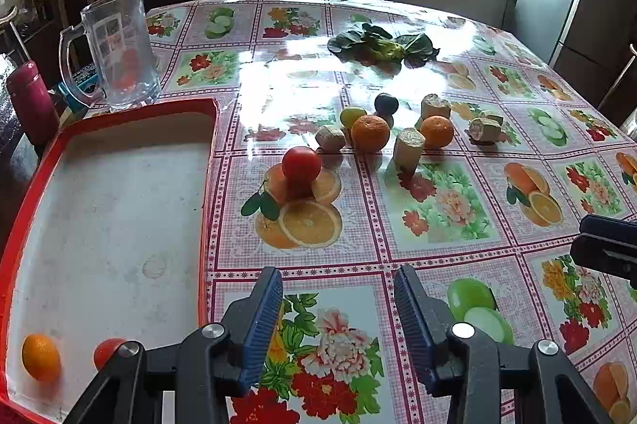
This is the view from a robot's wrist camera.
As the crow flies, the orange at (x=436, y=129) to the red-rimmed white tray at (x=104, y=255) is 321 millimeters.
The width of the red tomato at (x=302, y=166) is 31 millimeters.
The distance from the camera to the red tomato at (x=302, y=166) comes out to 232 millimeters.
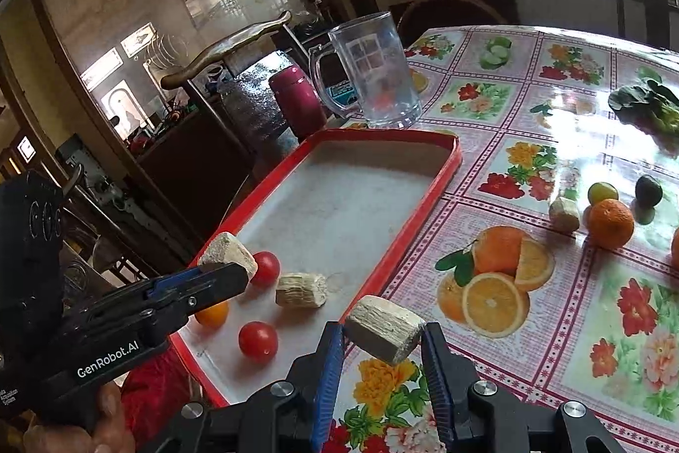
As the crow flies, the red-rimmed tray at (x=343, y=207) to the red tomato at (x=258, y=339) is 155 millimeters.
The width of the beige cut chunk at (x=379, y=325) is 29 millimeters.
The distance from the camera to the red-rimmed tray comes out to 300 millimeters.
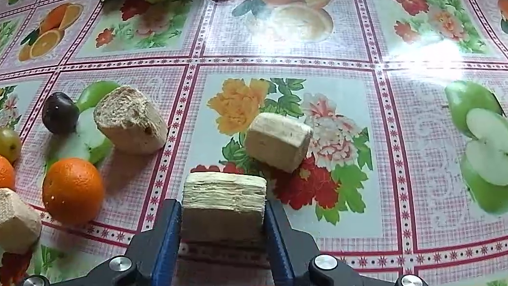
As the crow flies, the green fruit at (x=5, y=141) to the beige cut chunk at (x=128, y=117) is 102 millimeters.
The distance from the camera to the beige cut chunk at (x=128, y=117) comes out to 144 millimeters.
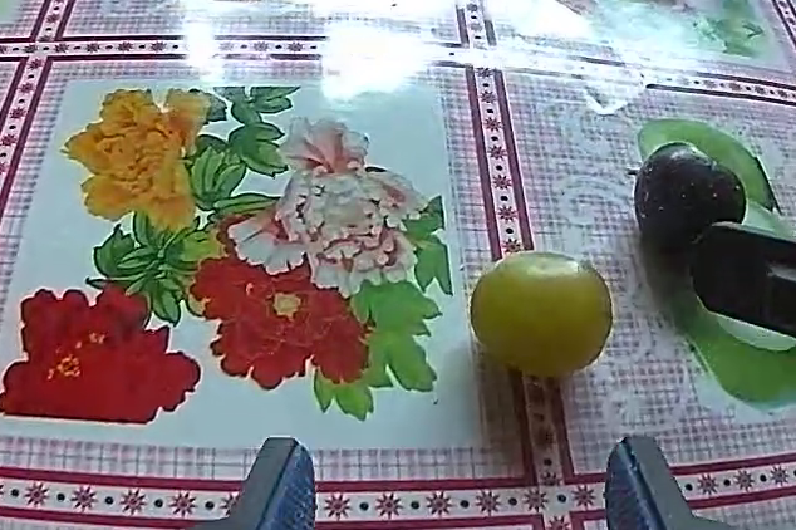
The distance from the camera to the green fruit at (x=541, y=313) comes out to 146 millimeters.
